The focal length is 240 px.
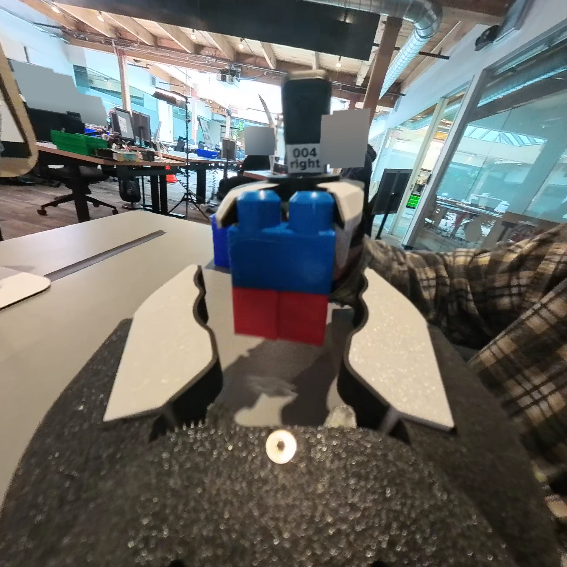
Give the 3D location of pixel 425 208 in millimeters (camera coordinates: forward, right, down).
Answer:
(3738, 2225, -1186)

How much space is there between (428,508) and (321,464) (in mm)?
19

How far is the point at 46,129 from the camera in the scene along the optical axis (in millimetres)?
2361

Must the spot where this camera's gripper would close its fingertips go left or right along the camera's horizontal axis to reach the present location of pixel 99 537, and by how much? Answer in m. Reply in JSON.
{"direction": "left", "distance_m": 0.029}

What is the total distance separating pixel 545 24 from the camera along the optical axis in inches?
85.79

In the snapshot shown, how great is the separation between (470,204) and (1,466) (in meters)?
4.13

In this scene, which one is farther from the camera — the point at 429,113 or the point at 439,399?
the point at 429,113

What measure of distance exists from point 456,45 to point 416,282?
5.63 meters

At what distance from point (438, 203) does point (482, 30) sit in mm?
2186

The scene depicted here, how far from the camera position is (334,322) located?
1.315ft

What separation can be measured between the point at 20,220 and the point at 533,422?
347.1cm

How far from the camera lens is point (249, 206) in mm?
135

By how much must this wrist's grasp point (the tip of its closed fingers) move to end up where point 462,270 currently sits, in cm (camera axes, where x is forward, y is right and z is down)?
(22.7, 28.0, -1.1)

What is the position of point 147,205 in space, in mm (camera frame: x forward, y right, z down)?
(3389, -1941, -1108)

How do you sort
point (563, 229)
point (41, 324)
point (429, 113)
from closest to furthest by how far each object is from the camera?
point (41, 324)
point (563, 229)
point (429, 113)

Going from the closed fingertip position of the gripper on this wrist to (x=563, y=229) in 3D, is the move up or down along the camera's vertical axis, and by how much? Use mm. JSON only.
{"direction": "up", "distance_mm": 61}

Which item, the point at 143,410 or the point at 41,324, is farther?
the point at 41,324

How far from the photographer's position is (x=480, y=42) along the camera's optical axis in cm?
293.7

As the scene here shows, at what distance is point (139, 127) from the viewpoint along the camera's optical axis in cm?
304.0

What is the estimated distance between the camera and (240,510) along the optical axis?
41mm

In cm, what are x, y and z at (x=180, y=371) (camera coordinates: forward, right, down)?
(6.8, -2.9, 2.5)

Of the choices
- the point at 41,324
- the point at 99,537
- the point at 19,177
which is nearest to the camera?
the point at 99,537

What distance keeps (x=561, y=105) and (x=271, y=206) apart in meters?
3.79

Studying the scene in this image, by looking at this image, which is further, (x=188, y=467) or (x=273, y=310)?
(x=273, y=310)

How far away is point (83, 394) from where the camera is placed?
6.2 cm

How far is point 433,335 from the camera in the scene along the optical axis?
8.3cm

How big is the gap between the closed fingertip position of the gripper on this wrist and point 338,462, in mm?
107
